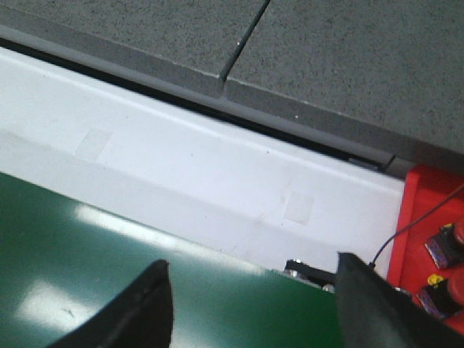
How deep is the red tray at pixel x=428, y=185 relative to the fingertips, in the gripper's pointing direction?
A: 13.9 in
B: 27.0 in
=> A: 13.9 in
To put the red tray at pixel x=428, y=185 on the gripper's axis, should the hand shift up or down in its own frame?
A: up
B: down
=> B: down
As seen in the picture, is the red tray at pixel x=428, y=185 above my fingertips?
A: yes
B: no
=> A: yes
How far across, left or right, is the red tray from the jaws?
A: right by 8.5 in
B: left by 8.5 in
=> A: right by 8.5 in
